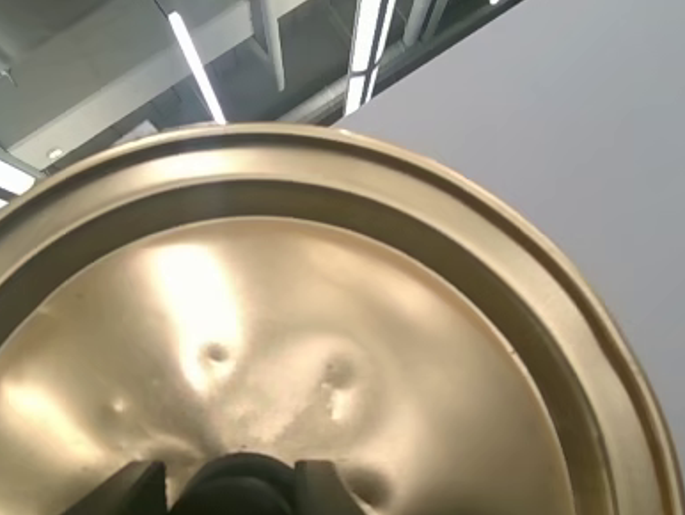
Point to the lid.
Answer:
[471,373]

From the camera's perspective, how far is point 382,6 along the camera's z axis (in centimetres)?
211.0

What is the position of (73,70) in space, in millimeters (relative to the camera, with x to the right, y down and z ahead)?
(-1004, -697, 2575)

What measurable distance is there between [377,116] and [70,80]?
2.45 metres

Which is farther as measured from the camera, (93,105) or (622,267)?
(93,105)

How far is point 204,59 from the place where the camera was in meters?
2.95

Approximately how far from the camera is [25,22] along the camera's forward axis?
7.285 feet

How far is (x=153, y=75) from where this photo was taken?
2854 mm

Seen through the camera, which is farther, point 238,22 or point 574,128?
point 238,22

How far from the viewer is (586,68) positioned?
479 millimetres

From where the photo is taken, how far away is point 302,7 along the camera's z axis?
11.035 feet

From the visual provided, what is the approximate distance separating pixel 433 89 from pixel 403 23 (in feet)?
10.04

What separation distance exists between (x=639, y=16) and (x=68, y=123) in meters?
2.76

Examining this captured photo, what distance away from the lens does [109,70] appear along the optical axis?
268.0 cm

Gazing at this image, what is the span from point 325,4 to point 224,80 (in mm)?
606

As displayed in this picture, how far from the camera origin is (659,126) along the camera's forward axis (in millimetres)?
454

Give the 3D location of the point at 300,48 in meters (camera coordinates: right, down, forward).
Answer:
(-0.207, -1.007, 3.432)

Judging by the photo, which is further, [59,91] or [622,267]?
[59,91]
